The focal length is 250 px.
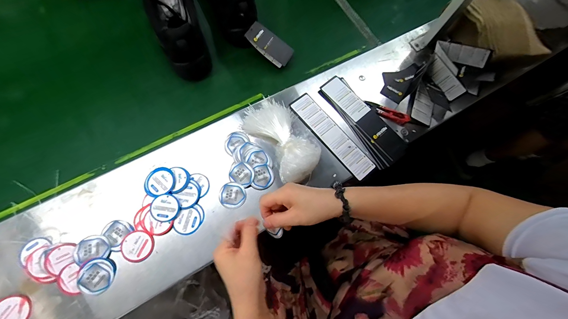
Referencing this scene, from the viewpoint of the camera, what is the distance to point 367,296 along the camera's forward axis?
0.30 metres

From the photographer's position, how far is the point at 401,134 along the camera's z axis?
20.96 inches

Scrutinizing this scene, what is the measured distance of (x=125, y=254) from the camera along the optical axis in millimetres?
410

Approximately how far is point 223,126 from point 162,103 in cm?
15.4

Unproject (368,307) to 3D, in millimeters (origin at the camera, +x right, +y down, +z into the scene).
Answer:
(99, 173, 291)

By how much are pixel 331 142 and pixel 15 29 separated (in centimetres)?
76.3

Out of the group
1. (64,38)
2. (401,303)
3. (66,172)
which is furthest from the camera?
(64,38)

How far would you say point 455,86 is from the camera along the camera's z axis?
53.0cm

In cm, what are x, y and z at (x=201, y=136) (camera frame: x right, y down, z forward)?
(-16.4, -4.5, 49.3)

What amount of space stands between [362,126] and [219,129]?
293 millimetres

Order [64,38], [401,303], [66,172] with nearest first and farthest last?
[401,303]
[66,172]
[64,38]

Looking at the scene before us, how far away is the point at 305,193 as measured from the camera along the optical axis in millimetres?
355

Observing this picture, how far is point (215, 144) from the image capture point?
489 mm

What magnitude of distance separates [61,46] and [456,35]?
0.90 m

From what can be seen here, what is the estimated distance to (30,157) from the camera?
0.48m

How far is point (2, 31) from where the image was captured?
22.33 inches

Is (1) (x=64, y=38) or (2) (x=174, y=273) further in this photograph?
(1) (x=64, y=38)

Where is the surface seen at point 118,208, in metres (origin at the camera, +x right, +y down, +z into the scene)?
(-0.289, 0.086, 0.435)

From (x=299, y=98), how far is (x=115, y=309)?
495mm

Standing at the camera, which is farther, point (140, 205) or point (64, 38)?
point (64, 38)

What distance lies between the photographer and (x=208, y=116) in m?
0.55

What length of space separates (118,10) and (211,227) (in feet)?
1.86

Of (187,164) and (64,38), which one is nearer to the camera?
(187,164)
